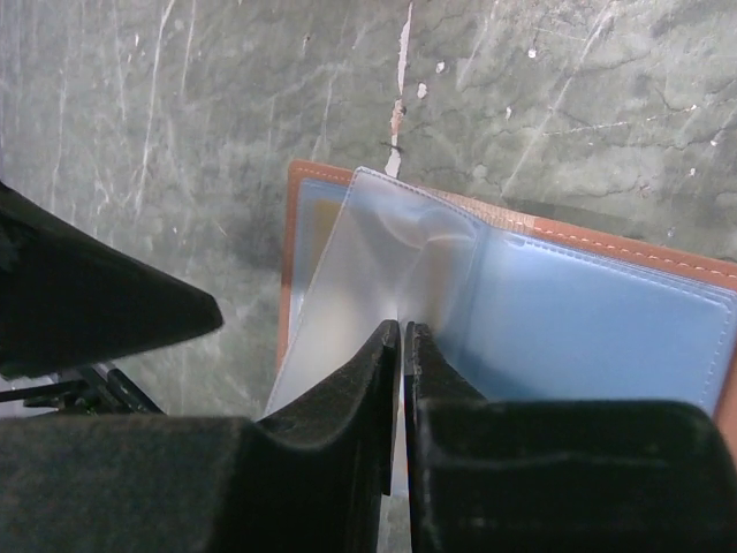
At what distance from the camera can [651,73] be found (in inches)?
3.98

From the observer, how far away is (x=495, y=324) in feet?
0.433

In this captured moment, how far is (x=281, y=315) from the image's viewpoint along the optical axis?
8.40 inches

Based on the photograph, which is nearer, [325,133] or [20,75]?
[325,133]

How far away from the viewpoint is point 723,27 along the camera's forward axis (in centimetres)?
9.1

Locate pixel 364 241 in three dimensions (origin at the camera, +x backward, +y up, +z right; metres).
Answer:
(-0.160, 0.011, -0.001)

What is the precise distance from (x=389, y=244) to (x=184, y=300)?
7.1 centimetres

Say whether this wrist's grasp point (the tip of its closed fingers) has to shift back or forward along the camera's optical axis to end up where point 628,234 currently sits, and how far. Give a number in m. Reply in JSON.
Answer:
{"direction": "back", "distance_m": 0.040}

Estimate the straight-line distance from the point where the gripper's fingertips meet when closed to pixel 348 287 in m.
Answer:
0.028

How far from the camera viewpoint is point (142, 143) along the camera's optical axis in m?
0.288

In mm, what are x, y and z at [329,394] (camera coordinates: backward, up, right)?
(-91, -21, -7)

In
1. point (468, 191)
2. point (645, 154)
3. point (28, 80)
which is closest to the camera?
point (645, 154)

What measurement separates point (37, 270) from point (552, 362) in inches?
6.16

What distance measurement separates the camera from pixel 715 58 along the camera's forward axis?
92 mm

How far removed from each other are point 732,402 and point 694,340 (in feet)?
0.046

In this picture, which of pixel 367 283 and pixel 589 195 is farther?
pixel 367 283

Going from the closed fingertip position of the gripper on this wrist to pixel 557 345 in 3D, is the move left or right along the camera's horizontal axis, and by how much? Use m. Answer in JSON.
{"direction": "right", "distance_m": 0.035}

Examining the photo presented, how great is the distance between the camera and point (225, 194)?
233mm

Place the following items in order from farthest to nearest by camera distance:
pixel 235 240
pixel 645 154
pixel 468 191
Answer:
pixel 235 240 > pixel 468 191 > pixel 645 154

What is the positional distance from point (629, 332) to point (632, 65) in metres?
0.059

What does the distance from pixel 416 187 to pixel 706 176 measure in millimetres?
79

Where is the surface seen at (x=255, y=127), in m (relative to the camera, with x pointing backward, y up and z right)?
(-0.210, 0.061, -0.046)

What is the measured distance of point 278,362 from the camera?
221 millimetres

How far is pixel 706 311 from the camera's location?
0.306ft

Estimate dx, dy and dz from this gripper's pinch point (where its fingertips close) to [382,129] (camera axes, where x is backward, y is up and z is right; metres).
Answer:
(-0.010, 0.065, -0.006)

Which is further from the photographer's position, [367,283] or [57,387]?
[57,387]

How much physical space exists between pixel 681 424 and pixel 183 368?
0.952 ft
